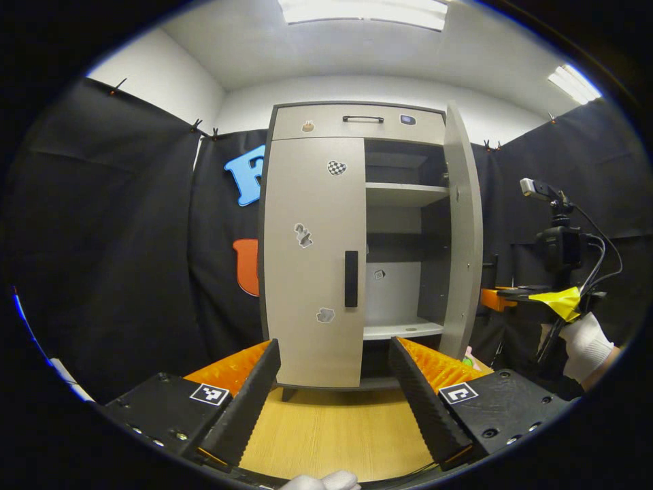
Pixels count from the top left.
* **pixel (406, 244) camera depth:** 0.80 m.
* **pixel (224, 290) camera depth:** 0.98 m.
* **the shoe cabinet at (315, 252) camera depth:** 0.51 m.
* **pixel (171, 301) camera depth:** 0.75 m.
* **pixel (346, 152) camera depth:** 0.50 m.
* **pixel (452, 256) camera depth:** 0.47 m.
